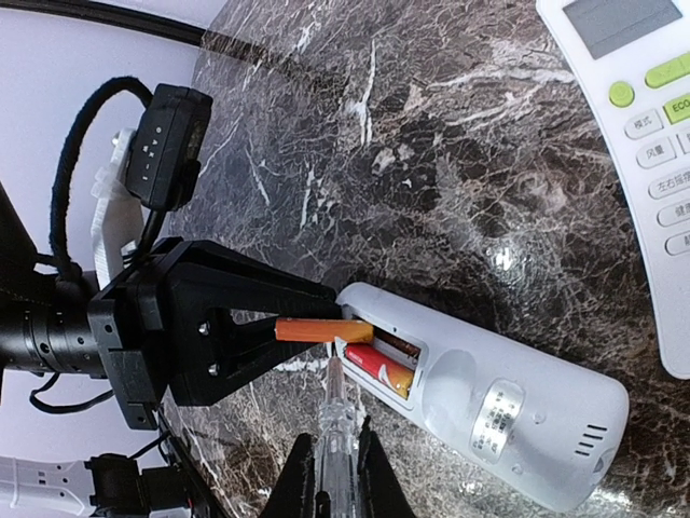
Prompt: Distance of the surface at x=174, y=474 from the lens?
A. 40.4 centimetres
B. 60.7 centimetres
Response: A.

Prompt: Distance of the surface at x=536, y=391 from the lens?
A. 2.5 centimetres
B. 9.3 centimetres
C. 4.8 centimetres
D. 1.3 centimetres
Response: B.

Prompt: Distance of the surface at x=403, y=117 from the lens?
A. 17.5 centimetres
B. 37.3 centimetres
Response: A.

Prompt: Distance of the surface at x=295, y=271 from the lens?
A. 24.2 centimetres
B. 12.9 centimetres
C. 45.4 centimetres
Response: A.

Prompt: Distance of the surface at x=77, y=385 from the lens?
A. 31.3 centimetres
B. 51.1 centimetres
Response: B.

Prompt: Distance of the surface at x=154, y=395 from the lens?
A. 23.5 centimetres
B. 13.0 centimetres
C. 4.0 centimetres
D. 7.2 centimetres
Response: B.

